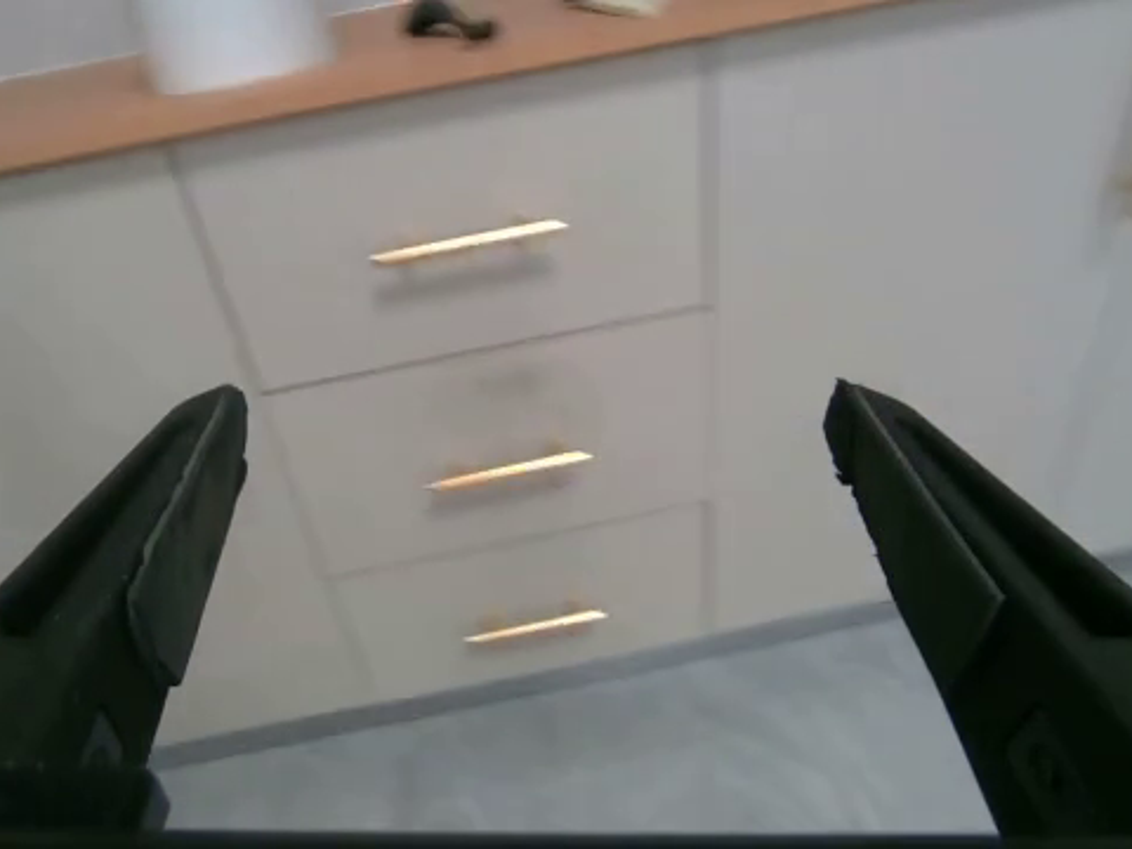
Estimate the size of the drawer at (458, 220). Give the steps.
Real size ≈ 38.8 cm
Opposite edges: (220, 267), (697, 174)
Size in the image = sqrt((697 - 220)^2 + (267 - 174)^2) = 486 px
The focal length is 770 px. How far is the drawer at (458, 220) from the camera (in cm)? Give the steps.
Depth = focal length * real size / size in the image = 770 * 38.8 / 486 = 61.5 cm
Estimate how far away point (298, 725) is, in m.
0.99
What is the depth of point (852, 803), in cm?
83.9
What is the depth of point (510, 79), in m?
0.56
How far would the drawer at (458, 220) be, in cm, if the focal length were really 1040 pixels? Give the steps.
Depth = focal length * real size / size in the image = 1040 * 38.8 / 486 = 83.0 cm
